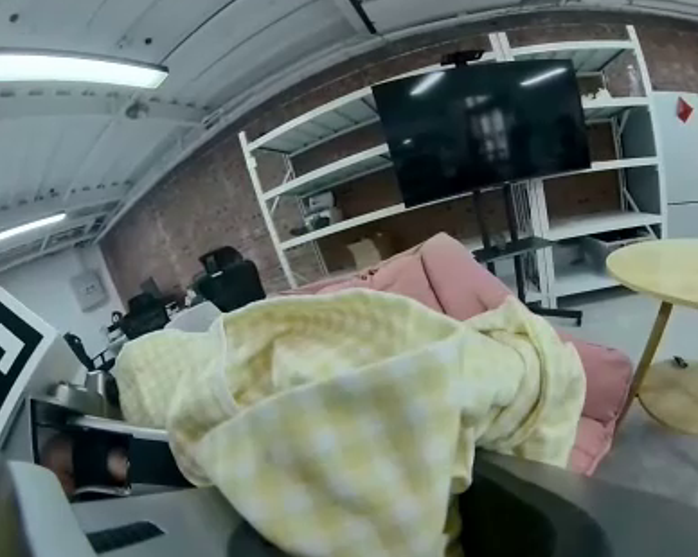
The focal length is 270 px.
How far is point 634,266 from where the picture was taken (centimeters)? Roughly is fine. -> 46 cm.
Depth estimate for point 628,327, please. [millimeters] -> I'd estimate 1122 mm.
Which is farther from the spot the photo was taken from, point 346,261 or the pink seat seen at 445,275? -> Point 346,261.
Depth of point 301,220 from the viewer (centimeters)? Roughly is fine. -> 295 cm or so.
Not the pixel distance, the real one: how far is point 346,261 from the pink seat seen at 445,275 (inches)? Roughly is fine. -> Approximately 81 in.
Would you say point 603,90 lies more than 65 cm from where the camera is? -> yes
